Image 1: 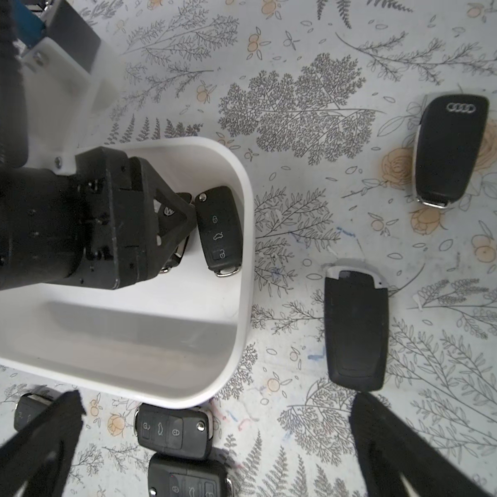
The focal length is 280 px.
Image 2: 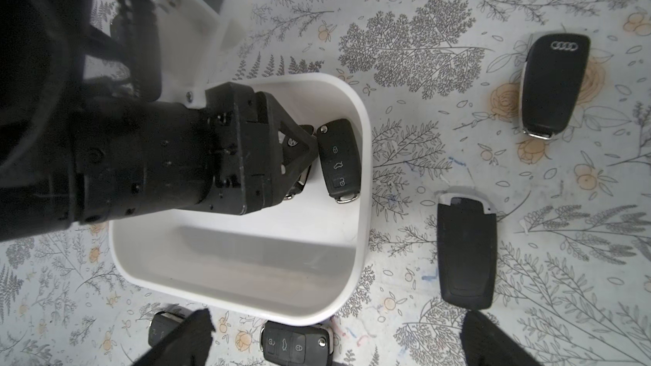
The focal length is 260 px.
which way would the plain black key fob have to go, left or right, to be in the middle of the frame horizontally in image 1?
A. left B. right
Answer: A
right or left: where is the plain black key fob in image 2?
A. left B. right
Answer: B
